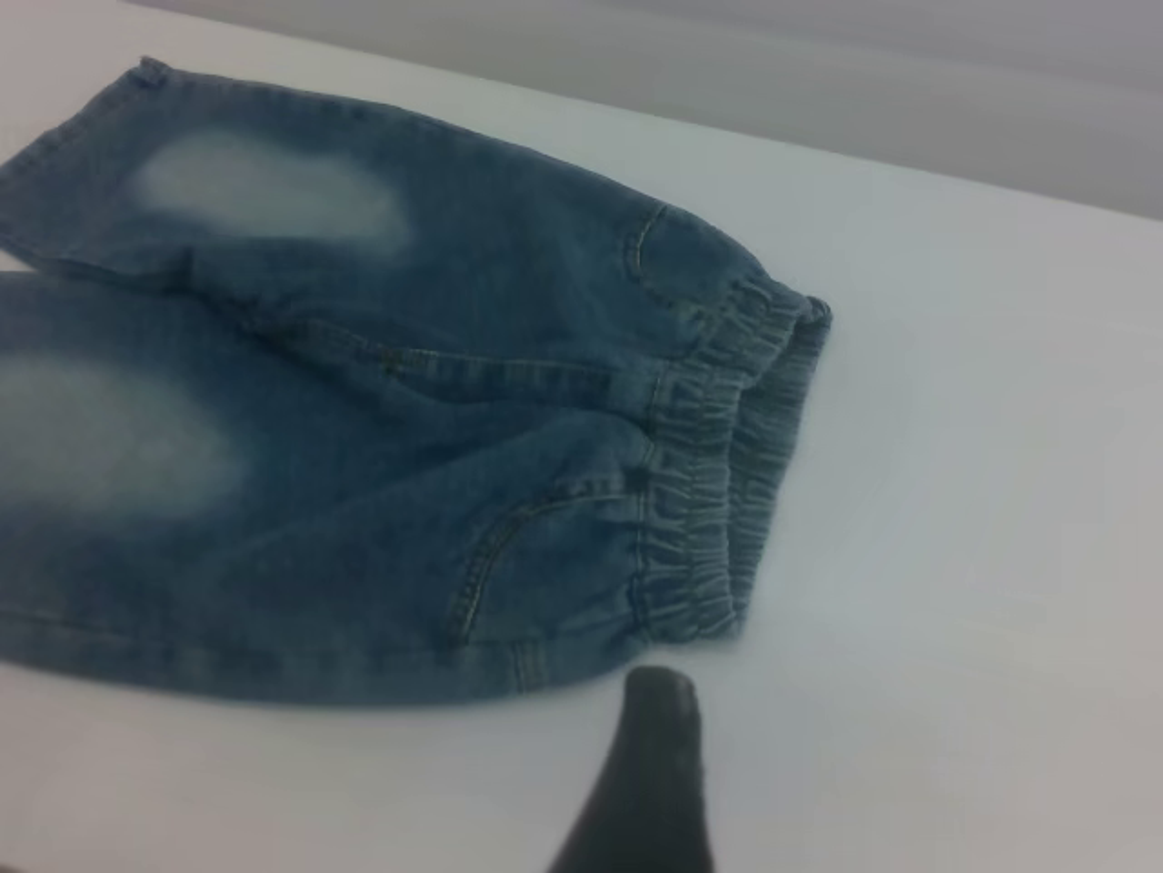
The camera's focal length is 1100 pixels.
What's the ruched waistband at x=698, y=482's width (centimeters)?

6.4 cm

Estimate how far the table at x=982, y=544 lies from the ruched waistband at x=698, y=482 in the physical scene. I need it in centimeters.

13.8 cm

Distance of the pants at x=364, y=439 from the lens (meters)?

0.539 m

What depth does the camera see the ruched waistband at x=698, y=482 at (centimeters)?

51.0 cm

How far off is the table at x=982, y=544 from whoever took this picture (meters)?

0.524 m

